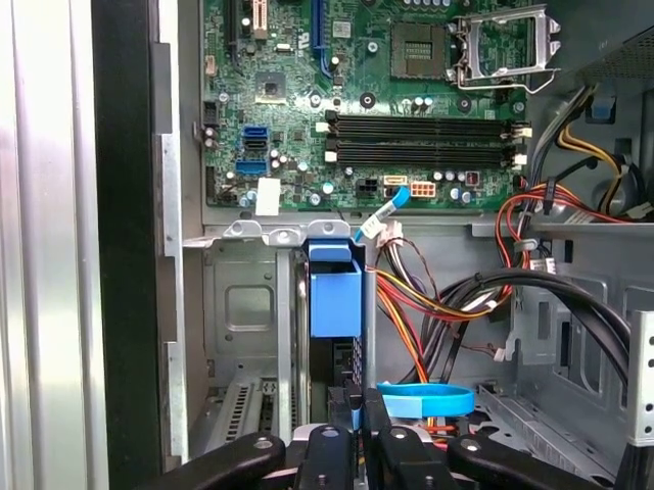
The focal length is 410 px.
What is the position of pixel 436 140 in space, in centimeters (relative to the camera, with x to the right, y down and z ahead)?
(8.3, -8.3, 30.4)

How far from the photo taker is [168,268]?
15.0 cm

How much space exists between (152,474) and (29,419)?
0.788 ft

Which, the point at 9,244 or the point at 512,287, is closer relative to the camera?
the point at 512,287

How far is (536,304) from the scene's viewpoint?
28.0 centimetres

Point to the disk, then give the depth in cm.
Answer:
(335, 298), 16.6 cm

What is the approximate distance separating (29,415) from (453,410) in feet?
1.063

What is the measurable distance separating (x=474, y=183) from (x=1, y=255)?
0.362 m

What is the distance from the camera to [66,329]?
310mm

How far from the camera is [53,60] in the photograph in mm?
295

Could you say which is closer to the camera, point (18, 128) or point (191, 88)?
point (191, 88)

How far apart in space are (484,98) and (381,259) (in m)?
0.148

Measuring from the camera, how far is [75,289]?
308 mm

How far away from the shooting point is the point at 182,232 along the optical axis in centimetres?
15.1

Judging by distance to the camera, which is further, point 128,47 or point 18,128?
point 18,128

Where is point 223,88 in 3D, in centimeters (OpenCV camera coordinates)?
(-7.5, -11.7, 29.0)

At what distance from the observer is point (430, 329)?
0.276 m

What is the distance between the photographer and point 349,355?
17.3cm
